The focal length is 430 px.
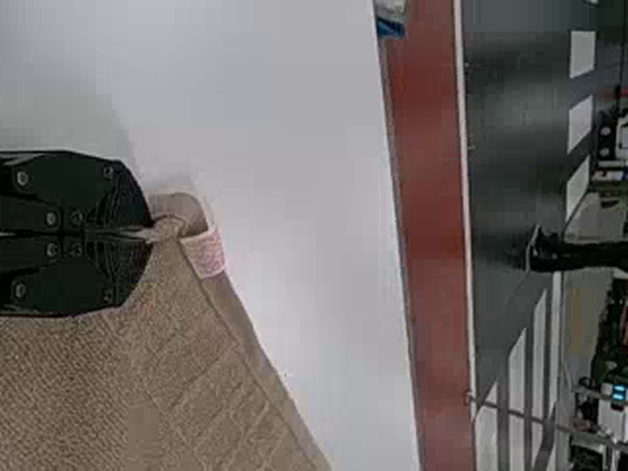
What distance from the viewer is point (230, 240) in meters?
0.251

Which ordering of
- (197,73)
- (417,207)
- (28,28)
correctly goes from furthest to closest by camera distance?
(417,207)
(197,73)
(28,28)

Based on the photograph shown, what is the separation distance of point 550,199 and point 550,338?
1.793 meters

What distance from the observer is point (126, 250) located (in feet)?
0.575

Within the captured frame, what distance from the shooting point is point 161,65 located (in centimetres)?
20.6

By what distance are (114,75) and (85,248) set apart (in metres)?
0.084

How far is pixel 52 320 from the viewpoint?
169mm

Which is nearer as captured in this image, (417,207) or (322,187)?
(322,187)

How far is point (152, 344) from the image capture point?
0.697 feet

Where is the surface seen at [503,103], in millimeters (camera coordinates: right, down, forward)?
(1455, -1021, 3330)

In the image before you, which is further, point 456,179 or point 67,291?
point 456,179

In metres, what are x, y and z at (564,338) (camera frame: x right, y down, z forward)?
(3.520, 1.454, 6.138)

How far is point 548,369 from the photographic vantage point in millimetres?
5510

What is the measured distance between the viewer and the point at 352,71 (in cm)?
33.3

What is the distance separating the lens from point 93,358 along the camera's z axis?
190 mm

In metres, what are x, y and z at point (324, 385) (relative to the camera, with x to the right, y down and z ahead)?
(0.008, 0.121, 0.343)

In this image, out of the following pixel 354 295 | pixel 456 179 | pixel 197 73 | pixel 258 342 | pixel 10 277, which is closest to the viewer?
pixel 10 277

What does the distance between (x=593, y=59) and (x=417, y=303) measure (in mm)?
6366

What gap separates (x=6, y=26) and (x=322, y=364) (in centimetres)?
28.7

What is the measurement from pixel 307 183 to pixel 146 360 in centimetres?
15.8

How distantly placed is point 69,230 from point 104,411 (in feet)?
0.316

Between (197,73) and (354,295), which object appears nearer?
(197,73)

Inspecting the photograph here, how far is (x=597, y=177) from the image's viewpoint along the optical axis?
24.970 ft
